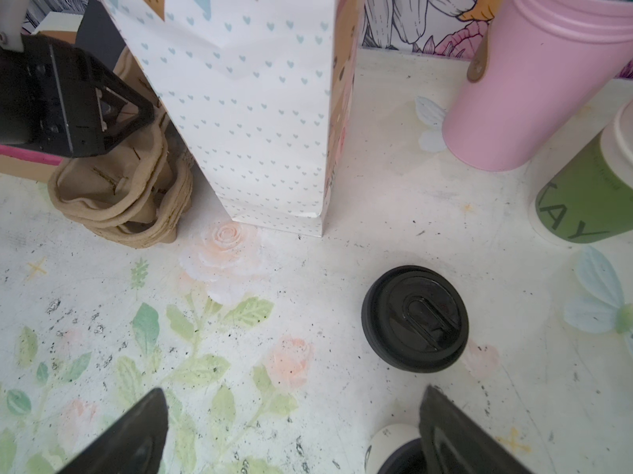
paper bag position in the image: (249, 115)
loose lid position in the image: (415, 318)
